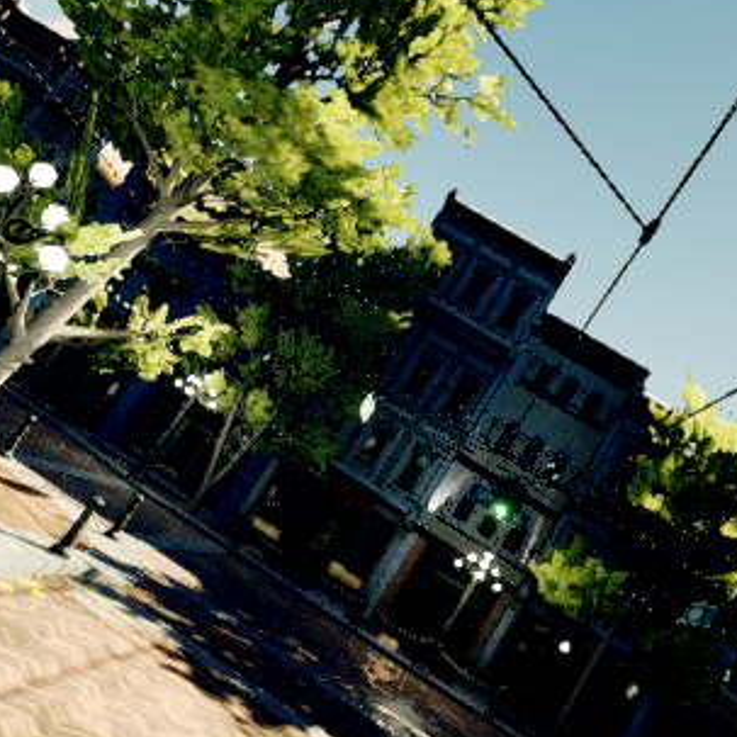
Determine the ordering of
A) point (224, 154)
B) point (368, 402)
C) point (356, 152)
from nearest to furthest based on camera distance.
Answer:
point (356, 152), point (224, 154), point (368, 402)

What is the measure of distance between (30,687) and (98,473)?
1511cm

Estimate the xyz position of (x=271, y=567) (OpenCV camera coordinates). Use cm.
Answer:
(-271, 579, 2315)

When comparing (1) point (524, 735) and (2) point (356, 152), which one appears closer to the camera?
(2) point (356, 152)

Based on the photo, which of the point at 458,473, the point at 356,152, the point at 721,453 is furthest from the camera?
the point at 458,473

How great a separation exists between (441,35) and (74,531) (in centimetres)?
781

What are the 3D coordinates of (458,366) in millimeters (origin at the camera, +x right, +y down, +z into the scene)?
(3364, -114, 27888)

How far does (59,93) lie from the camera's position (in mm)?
31382

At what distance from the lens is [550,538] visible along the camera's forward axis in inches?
1011

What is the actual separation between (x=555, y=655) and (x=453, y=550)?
15.3 ft

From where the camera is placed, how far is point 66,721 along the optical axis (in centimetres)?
668

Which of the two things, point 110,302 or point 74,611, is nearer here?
point 74,611

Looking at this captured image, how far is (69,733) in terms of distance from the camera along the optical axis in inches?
256

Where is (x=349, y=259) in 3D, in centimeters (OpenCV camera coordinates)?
(-47, -326, 2310)

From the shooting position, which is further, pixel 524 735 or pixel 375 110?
pixel 524 735

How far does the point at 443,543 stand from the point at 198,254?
43.3 ft

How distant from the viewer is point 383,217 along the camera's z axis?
9.36 meters

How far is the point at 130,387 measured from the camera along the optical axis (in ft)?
91.3

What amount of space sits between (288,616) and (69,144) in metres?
21.5

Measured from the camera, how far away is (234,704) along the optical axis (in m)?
9.65

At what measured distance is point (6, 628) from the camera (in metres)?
7.78

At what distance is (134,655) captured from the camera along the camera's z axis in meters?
9.21

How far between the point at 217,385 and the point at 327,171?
15.6 meters
